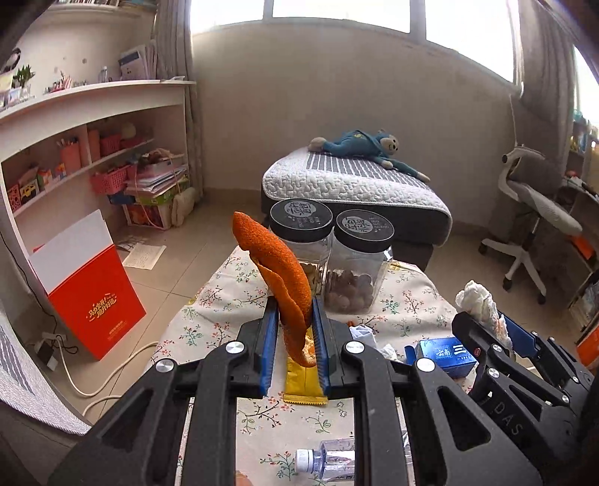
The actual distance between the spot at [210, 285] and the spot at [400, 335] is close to 14 inches.
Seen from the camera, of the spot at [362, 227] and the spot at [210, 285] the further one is the spot at [210, 285].
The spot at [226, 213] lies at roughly 48 inches from the camera.
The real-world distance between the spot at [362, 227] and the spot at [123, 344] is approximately 29 inches.
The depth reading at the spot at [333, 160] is 30 inches.
